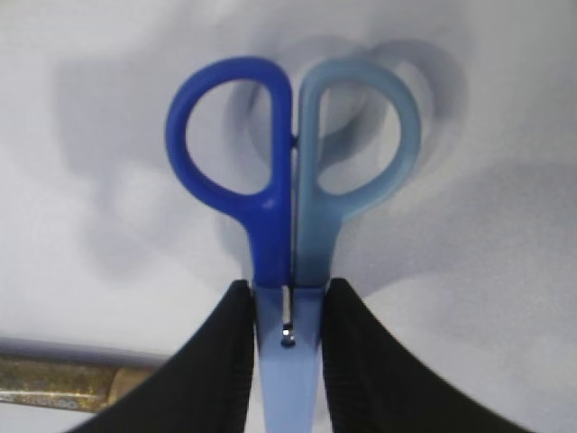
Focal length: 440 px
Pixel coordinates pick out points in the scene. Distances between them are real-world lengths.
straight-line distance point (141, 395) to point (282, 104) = 0.058 meters.
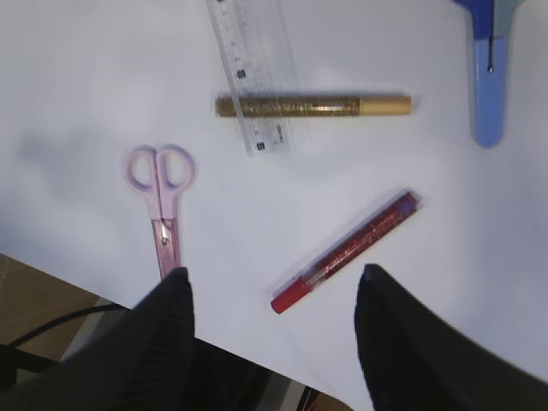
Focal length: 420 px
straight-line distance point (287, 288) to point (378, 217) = 0.087 meters.
